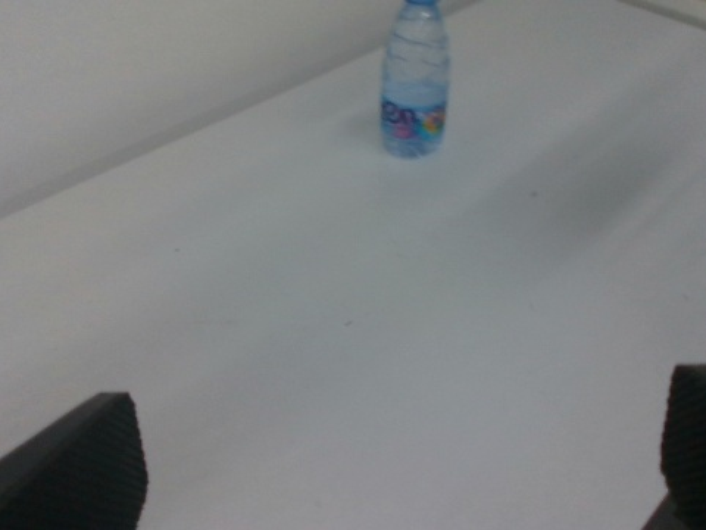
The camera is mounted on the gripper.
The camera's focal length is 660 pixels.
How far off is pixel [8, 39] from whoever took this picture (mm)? It's 574 mm away.
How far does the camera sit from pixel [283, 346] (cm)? It's roughly 50.5 cm from the lens.
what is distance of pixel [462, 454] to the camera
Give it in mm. 439 mm.
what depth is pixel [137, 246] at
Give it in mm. Depth: 585 mm.
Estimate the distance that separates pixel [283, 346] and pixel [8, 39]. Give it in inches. 13.8 in
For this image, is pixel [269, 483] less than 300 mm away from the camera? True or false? False.
